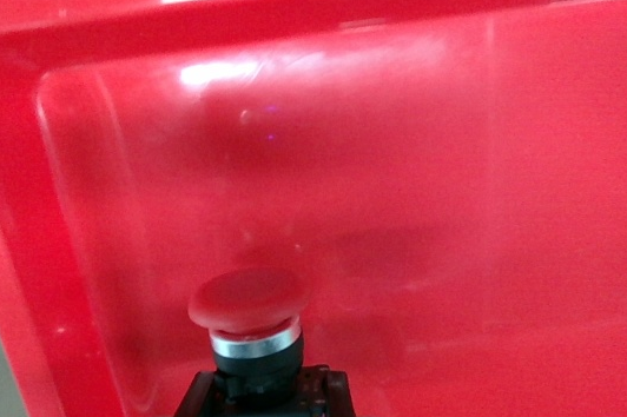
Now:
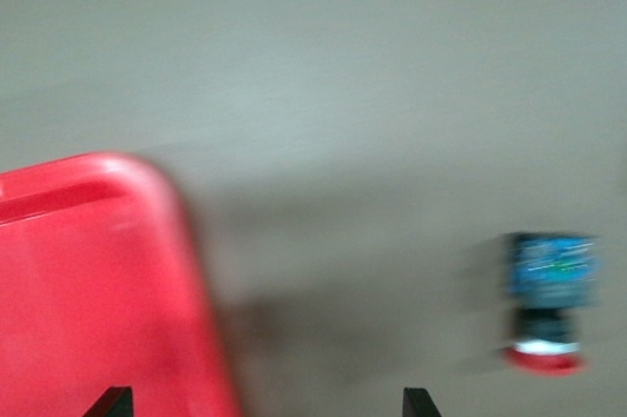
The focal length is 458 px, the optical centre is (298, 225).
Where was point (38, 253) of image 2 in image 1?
[616, 45]
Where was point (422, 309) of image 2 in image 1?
out of view
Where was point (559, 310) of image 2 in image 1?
out of view
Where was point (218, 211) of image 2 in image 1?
out of view
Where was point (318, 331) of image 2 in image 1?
out of view
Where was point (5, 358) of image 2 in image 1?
[516, 195]
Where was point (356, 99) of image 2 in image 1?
out of view
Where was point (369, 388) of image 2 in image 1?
out of view
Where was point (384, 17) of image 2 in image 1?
out of view
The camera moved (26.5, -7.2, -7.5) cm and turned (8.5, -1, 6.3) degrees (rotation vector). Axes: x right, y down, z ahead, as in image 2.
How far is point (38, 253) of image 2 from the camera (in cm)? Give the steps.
Same point in image 1: (616, 45)
Lens distortion: small
With the camera's turn undone = (616, 45) rotated by (-8.5, 1, -6.3) degrees = (594, 86)
Disparity in x = 594 - 38 = 556 px
Pixels from centre = 594 - 298 = 296 px
Depth = (focal length * move right - pixels from centre * move ahead) / disparity = (458 * 26.5 - 296 * (-7.5)) / 556 = (12137 - (-2220)) / 556 = 14357 / 556 = 25.8 cm
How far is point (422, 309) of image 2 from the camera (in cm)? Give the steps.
Same point in image 1: out of view, so can't triangulate
Estimated depth: about 27.3 cm
